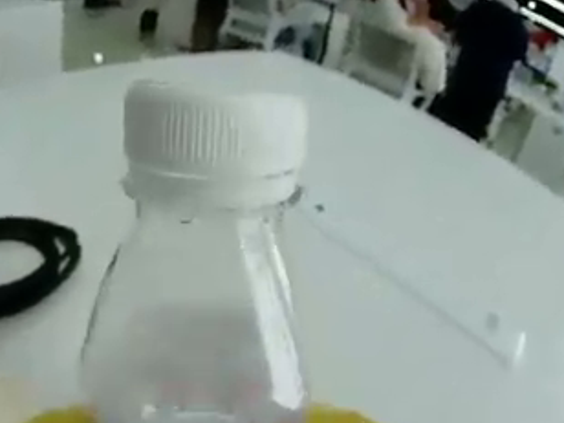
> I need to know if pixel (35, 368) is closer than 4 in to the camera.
no
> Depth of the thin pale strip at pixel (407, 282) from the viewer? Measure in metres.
0.318 m
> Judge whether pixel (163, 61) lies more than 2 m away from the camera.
no
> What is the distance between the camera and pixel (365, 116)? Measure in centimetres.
68.2 cm
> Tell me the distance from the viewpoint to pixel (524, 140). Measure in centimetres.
241.7 cm
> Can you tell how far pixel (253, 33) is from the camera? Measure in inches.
103.7 in
